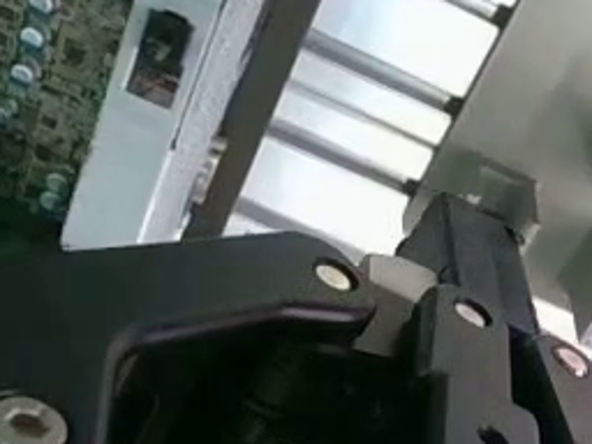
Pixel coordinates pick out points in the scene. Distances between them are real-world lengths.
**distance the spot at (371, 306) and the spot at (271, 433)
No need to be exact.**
That's roughly 2 cm.

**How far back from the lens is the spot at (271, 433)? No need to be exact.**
That's 11 cm.

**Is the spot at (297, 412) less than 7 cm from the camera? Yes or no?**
no

